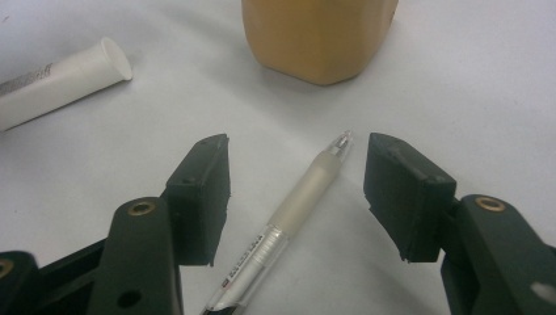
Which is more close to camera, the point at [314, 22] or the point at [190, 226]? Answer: point at [190, 226]
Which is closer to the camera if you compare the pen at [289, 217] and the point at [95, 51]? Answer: pen at [289, 217]
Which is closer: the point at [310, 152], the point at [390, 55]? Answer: point at [310, 152]
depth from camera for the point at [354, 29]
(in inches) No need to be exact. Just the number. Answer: 5
